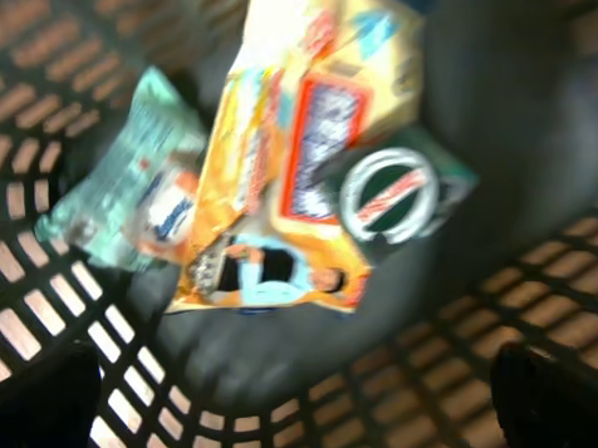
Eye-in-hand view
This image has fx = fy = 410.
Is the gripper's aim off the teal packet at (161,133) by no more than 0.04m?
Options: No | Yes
No
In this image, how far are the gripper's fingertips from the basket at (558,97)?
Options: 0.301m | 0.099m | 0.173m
0.301m
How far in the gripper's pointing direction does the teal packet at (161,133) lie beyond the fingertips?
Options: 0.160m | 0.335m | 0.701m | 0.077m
0.160m
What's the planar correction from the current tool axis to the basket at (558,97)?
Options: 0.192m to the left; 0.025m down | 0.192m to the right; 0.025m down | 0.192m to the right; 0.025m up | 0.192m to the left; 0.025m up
0.192m to the right; 0.025m up
